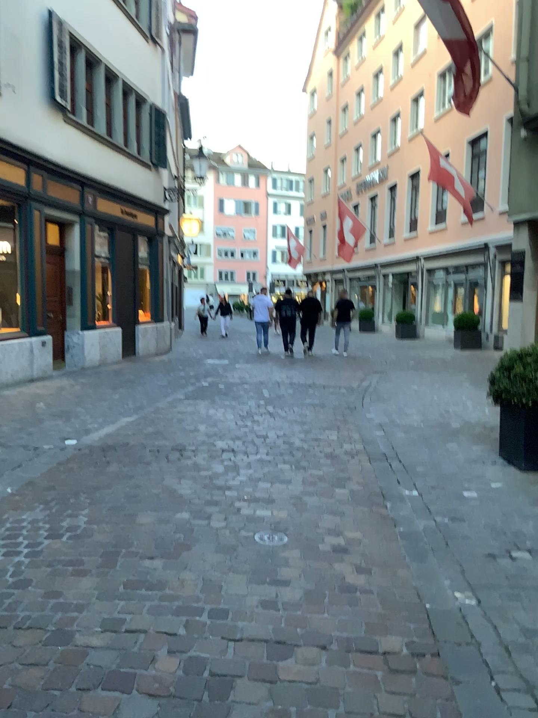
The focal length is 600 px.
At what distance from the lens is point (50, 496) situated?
402cm

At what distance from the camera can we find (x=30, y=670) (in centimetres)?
207

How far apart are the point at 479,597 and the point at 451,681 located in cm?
73

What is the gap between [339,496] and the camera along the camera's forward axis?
13.4ft

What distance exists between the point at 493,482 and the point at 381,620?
92.1 inches

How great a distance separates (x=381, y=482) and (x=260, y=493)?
3.19ft

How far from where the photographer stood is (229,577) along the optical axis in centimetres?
280

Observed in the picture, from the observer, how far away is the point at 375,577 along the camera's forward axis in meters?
2.87

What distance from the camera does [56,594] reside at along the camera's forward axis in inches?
103

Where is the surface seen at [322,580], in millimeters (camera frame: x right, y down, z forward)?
(256, 1080, 2814)

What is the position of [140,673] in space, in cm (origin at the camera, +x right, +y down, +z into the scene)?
(-44, 110, 204)

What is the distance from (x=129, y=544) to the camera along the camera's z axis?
3.16 metres

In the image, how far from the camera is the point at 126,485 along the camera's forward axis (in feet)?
13.9

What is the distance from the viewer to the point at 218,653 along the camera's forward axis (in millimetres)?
2178

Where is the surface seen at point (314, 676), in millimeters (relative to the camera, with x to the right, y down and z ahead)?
(158, 1118, 2057)
